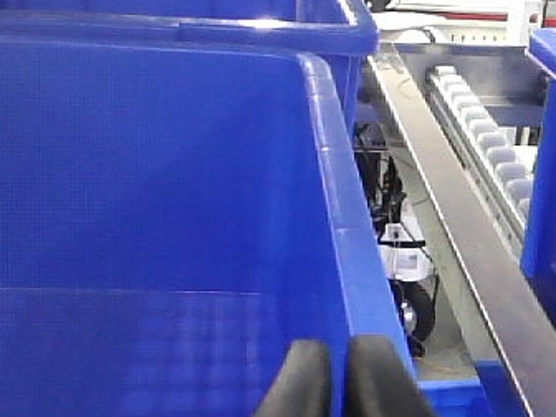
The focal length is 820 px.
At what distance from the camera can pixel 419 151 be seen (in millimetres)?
659

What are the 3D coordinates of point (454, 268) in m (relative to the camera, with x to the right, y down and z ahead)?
(0.109, 0.037, 0.497)

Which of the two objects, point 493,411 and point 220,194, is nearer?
point 493,411

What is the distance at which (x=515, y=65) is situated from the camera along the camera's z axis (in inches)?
40.07

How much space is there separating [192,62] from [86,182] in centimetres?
9.5

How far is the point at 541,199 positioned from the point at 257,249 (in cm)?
17.9

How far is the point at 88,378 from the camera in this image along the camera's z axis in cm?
43.9

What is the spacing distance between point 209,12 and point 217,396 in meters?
0.58

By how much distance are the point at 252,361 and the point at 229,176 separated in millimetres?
107

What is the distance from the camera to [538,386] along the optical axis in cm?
37.9

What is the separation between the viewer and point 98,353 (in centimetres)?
45.7

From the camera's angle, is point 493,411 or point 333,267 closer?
point 333,267

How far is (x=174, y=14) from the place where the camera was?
91.1 cm

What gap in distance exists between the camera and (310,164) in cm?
36.2

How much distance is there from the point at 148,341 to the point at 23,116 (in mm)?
142

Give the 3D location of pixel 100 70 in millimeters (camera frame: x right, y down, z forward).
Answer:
(-96, -75, 450)

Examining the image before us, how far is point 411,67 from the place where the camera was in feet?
3.24

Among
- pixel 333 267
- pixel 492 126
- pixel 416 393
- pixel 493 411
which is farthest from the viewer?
pixel 492 126

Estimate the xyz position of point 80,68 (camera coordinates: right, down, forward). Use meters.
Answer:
(-0.106, -0.076, 0.449)

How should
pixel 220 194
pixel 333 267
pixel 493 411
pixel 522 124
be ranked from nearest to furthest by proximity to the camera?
1. pixel 333 267
2. pixel 493 411
3. pixel 220 194
4. pixel 522 124

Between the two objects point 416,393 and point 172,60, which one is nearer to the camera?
point 416,393

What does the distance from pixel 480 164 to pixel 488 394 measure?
39.0cm

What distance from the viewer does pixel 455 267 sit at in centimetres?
49.4
